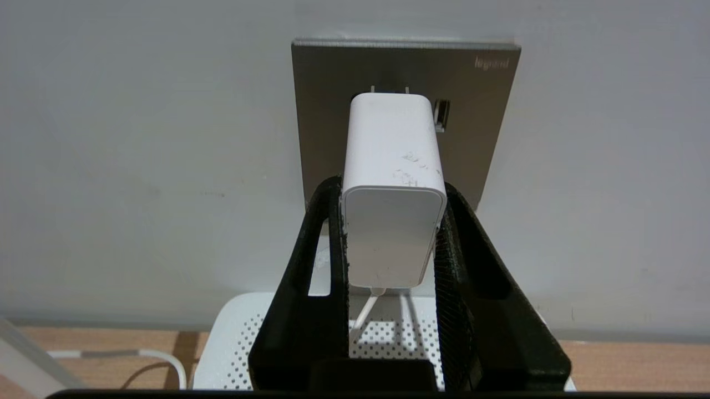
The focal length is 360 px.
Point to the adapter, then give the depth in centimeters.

<394, 200>, 10.4 cm

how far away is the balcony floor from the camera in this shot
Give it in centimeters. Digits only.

Balcony floor not found

